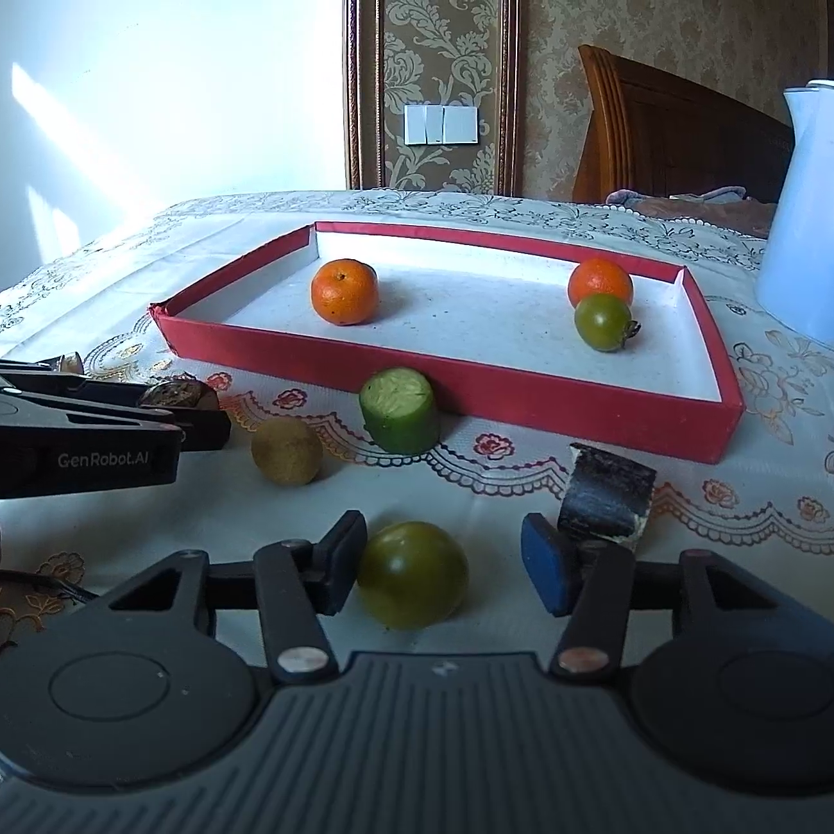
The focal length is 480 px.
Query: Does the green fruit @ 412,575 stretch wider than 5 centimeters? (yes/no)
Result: no
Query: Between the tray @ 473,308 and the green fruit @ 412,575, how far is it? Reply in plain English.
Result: ~22.3 centimeters
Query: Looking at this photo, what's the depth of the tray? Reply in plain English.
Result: It's roughly 31.7 centimeters from the lens.
